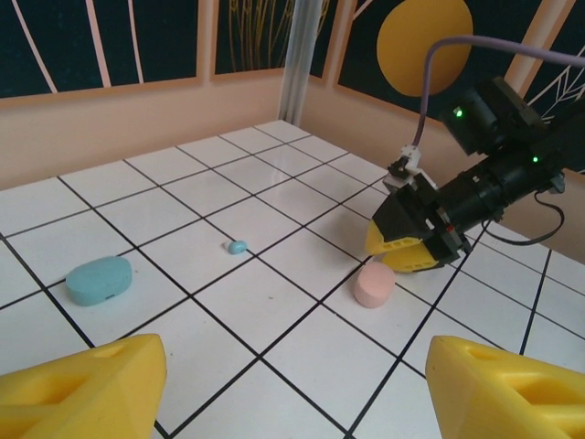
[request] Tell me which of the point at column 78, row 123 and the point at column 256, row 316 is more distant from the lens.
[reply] The point at column 78, row 123
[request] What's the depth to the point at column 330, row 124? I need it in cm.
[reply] 84.0 centimetres
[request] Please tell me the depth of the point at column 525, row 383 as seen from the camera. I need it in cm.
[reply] 6.9 centimetres
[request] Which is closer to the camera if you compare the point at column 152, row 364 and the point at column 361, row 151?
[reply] The point at column 152, row 364
